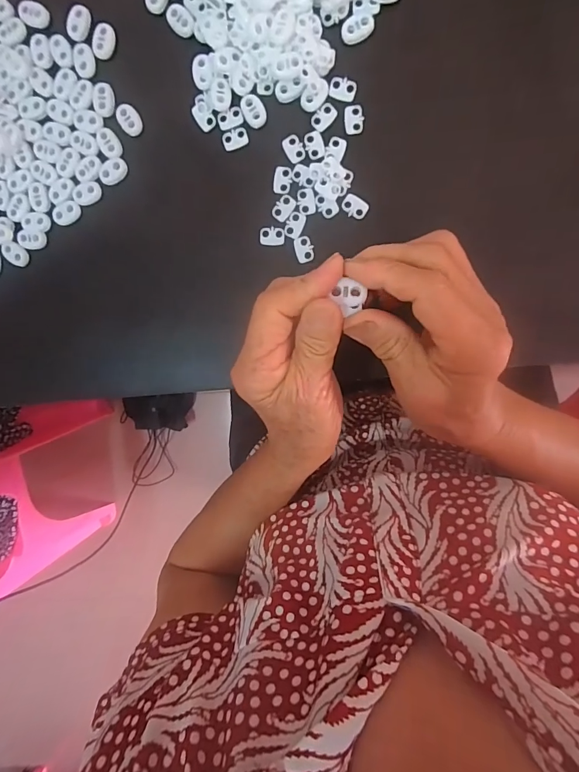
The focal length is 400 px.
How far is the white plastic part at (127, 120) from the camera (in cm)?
30.0
